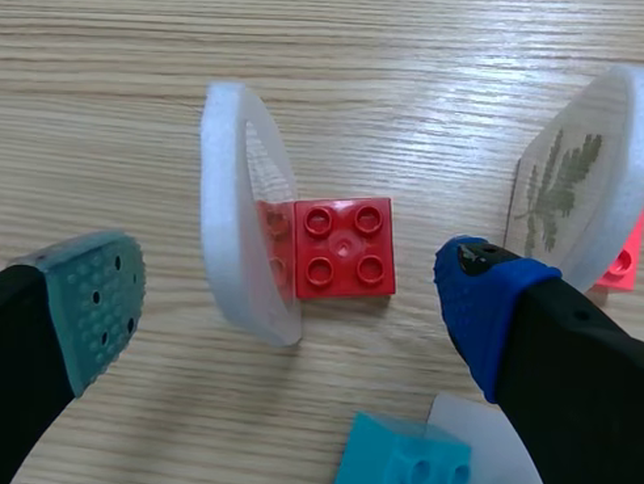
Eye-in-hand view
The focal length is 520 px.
how far past the white leaf disc at pixel x=244, y=230 is the surface at x=491, y=307, depth-wise
Report lengths in cm. Tell me briefly.
Answer: Around 2.0 centimeters, I think.
Roughly how much farther back than the fern-like leaf at pixel x=558, y=190 is the red brick at pixel x=336, y=249, in cm? Tell me briefly.
Answer: By about 4.0 centimeters.
Give me the depth of the surface at x=66, y=248. Report lengths in cm. Tell me briefly.
Answer: Roughly 10.7 centimeters from the viewpoint.
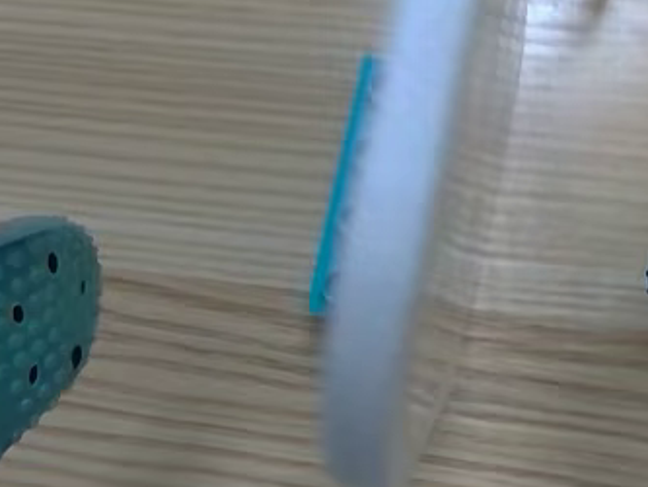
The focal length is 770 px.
Give me the depth of the surface at x=538, y=4. Report lengths in cm. Tell me briefly.
Answer: Roughly 20.2 centimeters from the viewpoint.
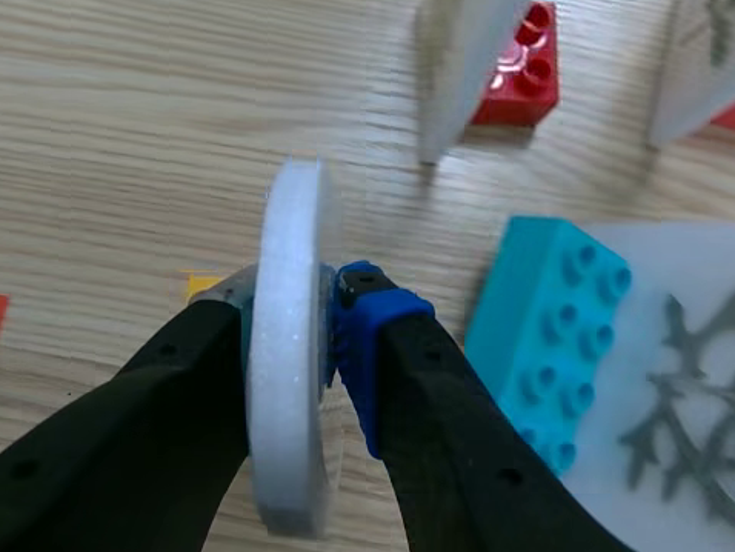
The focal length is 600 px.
Give me the depth of the surface at x=478, y=231. Report lengths in cm. Tell me briefly.
Answer: Roughly 19.2 centimeters from the viewpoint.
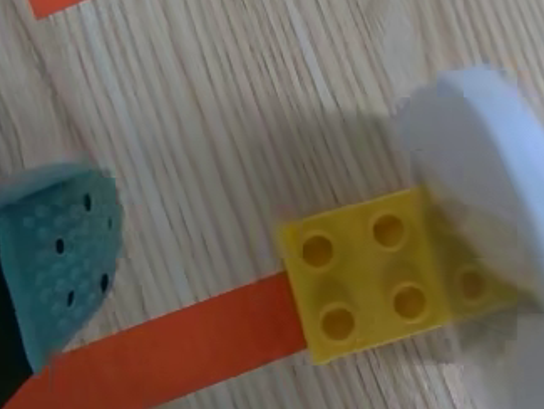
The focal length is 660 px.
Give me the depth of the small yellow brick at pixel x=375, y=272. Report lengths in cm. Tell me briefly.
Answer: Roughly 14.3 centimeters from the viewpoint.
